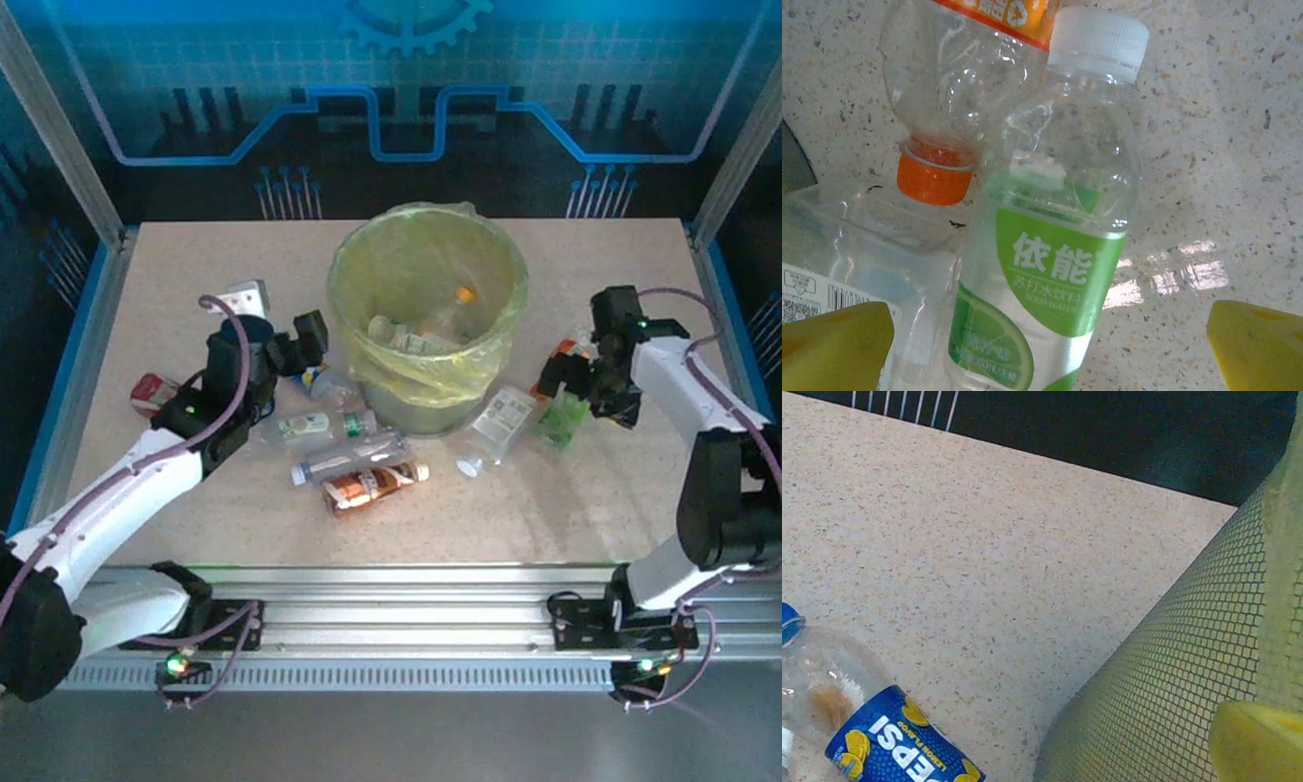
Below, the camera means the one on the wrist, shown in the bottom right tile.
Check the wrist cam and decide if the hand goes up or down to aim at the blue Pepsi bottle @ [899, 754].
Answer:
down
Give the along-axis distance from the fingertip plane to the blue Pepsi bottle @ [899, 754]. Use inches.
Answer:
approximately 4.0 inches
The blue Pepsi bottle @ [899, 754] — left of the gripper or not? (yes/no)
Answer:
yes
